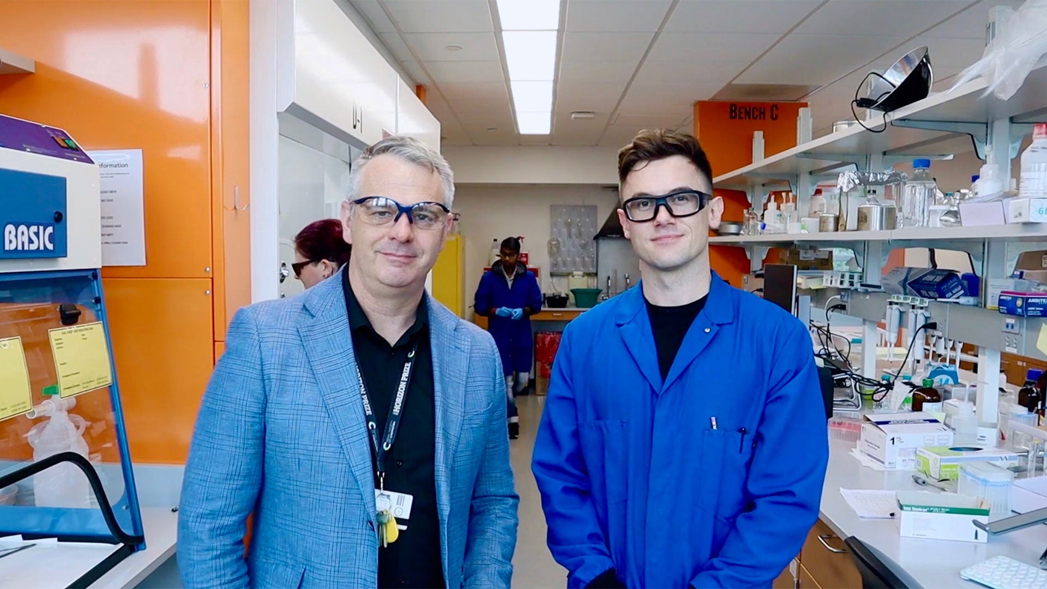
- Of the two, the green and white box @ 956,457 and the bottle with blue cap @ 918,196, which is closest to the camera?
- The green and white box is closer.
- Grasp planning: width of the bottle with blue cap @ 918,196? Report lengths in meters.
- 0.08m
- How much is the distance from the bottle with blue cap @ 918,196 to the black-framed eyeglasses @ 395,210? Report lengths in meters.
- I'd say 1.46m.
- Work out how long the black-framed eyeglasses @ 395,210 is. Report lengths in meters.
- Roughly 0.13m at its longest.
- Length of the bottle with blue cap @ 918,196 (longest side)? Report lengths in meters.
- Approximately 0.17m.
- what is distance between the green and white box @ 956,457 and the black lanyard @ 390,418
Report lengths in meters.
- I get 1.14m.
